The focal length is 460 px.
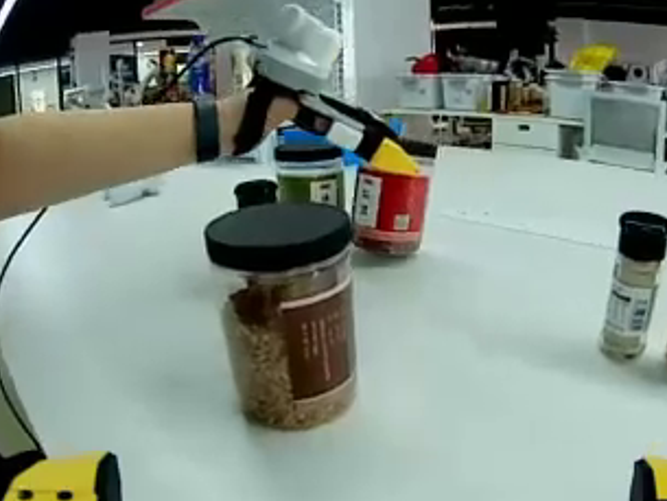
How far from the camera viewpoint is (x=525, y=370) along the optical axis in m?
0.304

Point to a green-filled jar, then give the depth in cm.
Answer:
(309, 173), 52.3 cm

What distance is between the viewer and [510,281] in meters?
0.445

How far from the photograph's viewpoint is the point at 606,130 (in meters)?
2.039

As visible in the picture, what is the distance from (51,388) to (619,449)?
0.406 meters

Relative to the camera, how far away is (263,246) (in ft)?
0.753

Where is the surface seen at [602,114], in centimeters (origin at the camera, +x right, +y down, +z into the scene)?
(137.8, -70.5, 202.4)

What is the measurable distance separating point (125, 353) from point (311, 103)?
276mm

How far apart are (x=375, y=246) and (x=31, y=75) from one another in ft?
22.421

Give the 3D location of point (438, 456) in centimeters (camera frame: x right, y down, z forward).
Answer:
(5.8, 11.8, 24.0)

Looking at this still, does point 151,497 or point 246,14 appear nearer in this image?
point 151,497

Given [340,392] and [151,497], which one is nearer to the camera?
[151,497]

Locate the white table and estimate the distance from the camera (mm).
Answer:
(530,438), 241 mm

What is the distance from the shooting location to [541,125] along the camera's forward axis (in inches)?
89.58

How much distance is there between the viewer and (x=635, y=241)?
0.876ft

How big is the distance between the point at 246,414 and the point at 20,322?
31.0 centimetres

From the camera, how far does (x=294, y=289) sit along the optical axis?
240mm

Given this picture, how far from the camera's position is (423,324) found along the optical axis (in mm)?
379

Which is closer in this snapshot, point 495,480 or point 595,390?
point 495,480
